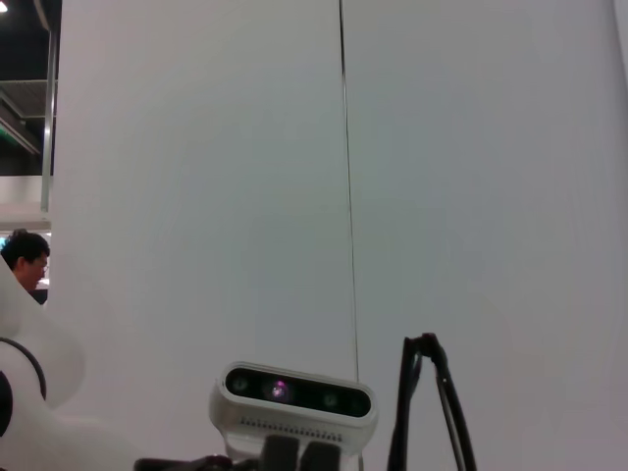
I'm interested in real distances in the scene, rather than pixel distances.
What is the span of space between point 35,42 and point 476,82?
4.297 meters

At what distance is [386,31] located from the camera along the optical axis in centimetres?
87.1

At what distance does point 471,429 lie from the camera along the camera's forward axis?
0.764m

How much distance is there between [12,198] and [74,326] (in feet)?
14.243

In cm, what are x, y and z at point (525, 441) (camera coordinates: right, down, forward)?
(25.9, 25.9, 75.9)

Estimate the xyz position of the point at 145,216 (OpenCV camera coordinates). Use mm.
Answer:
(-241, -28, 820)

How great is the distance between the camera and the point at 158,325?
0.788 metres

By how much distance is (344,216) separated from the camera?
2.695 ft

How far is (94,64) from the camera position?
2.853 feet

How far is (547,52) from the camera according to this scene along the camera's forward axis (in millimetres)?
857

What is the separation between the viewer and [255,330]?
2.588 feet

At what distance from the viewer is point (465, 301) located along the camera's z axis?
796 mm

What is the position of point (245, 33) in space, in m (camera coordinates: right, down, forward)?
(-0.110, -0.298, 0.876)

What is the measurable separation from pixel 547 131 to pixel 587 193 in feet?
0.333

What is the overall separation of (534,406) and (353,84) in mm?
500

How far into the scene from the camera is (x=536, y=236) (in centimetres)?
80.9

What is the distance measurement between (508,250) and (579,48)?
31.3 cm

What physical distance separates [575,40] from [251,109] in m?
0.473
